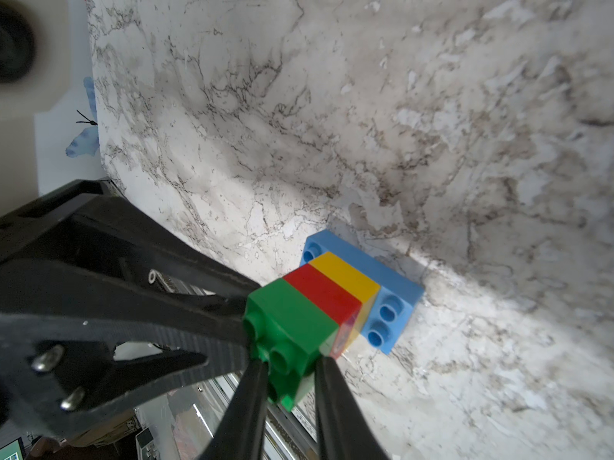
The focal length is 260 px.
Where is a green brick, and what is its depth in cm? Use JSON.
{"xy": [292, 331], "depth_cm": 9.1}
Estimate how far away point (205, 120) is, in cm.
22.4
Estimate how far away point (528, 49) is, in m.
0.090
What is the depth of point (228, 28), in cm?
18.3
